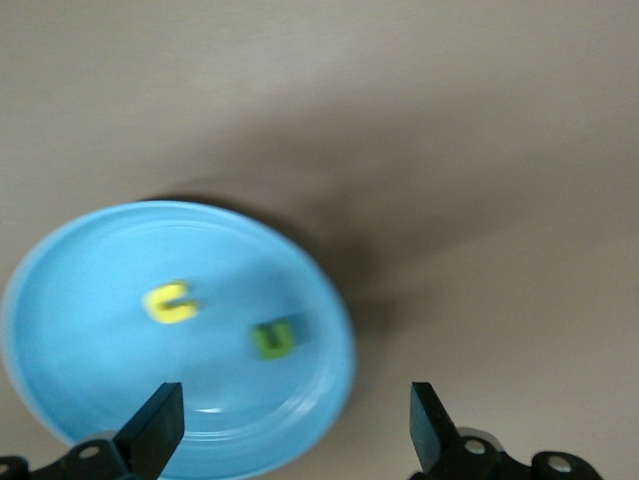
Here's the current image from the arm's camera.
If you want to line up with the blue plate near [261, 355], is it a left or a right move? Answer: Left
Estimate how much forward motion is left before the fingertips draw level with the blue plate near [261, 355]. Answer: Roughly 7.7 centimetres
